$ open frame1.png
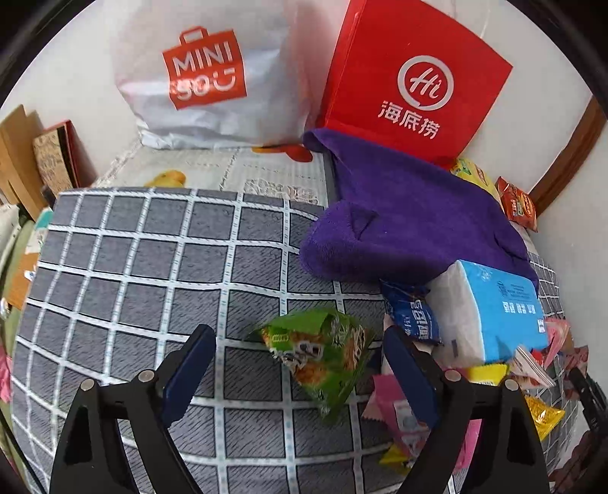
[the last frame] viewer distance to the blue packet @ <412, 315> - 15.2 cm
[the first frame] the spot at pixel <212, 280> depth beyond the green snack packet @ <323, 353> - 5.0 cm
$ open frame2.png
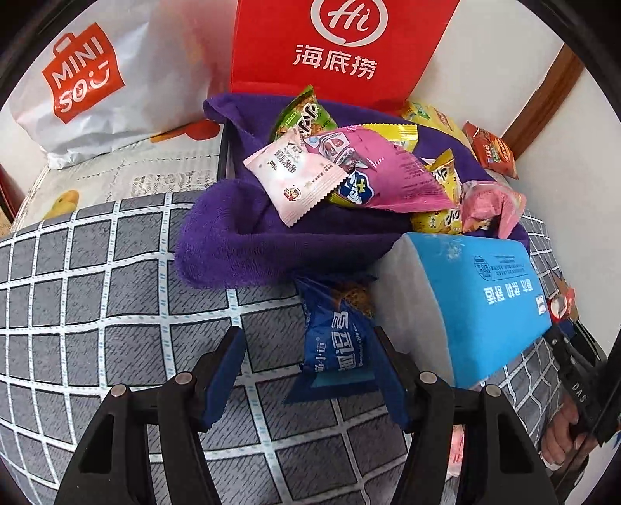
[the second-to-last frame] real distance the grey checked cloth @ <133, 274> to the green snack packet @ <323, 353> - 14.7 cm
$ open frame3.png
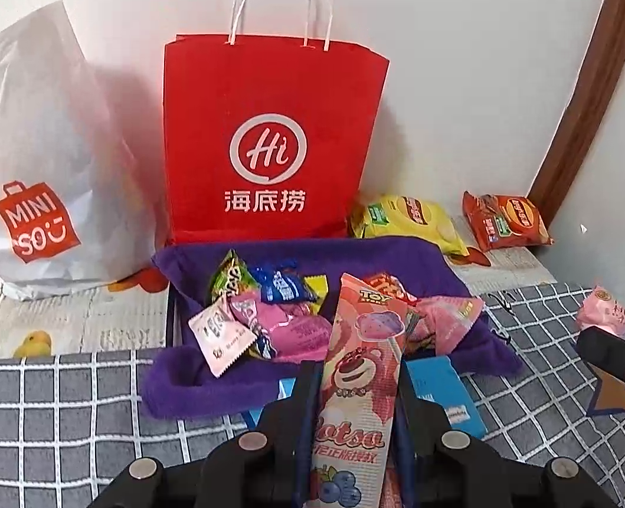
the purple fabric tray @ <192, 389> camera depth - 27.0 cm
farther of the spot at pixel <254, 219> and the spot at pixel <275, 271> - the spot at pixel <254, 219>
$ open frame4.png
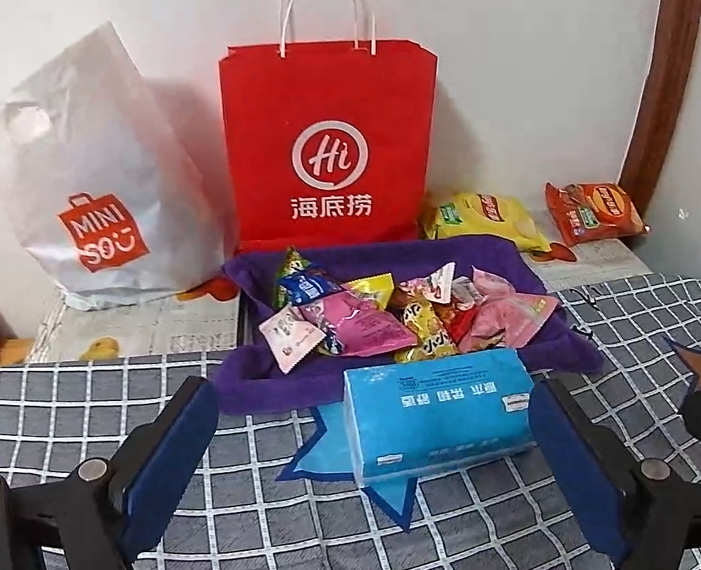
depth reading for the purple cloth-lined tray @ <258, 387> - 35.0 cm
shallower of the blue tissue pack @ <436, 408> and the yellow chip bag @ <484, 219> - the blue tissue pack
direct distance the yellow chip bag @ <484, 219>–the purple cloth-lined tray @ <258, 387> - 39.0 cm
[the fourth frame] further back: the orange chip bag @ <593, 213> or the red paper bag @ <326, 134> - the orange chip bag
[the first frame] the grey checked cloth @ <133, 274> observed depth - 14.5 cm
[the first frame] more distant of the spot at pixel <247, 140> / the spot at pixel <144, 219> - the spot at pixel <247, 140>
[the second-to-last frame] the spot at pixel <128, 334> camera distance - 34.8 cm
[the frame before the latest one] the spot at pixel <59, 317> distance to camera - 34.7 cm
